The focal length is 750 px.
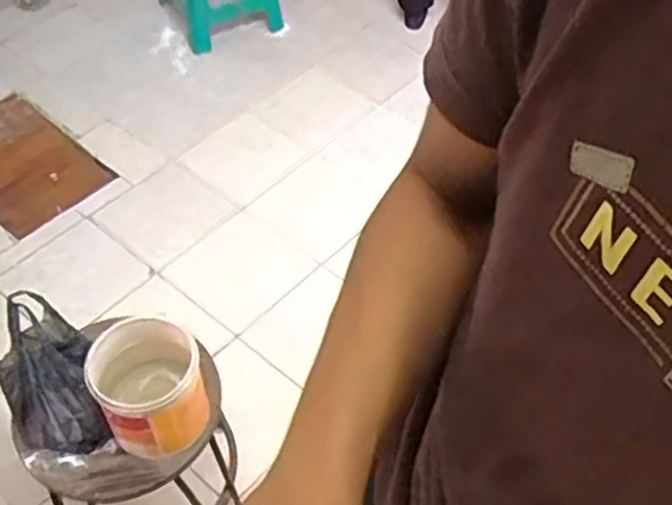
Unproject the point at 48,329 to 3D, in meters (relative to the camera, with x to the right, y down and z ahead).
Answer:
(-0.449, 0.120, 1.184)

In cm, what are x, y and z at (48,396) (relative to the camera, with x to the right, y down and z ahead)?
(-44.2, 22.1, 116.2)

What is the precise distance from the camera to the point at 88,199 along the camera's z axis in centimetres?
208.6

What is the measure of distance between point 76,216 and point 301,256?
627 millimetres

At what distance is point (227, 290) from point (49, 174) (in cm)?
68.6

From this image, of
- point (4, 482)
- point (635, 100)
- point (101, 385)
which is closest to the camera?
point (635, 100)

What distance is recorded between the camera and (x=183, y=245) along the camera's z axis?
2027 mm

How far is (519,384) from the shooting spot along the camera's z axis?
12.87 inches

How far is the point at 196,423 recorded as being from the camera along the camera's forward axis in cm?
114.8

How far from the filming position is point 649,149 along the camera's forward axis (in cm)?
23.4

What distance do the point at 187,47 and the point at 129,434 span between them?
1.820m

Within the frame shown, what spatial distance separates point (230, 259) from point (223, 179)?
26.2 cm

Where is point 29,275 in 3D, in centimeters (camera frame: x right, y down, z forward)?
(-79.6, 6.1, 197.4)

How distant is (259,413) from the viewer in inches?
68.81

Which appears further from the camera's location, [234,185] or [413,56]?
[413,56]

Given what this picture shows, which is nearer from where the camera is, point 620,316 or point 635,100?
point 635,100

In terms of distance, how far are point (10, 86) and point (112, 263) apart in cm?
97.2

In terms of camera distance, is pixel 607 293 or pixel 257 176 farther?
pixel 257 176

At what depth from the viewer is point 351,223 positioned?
2.239 m

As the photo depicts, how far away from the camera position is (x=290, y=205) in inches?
85.86

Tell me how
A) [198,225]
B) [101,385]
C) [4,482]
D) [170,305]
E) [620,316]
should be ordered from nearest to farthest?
1. [620,316]
2. [101,385]
3. [4,482]
4. [170,305]
5. [198,225]

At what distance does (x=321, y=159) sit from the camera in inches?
89.48

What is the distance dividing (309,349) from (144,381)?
769mm
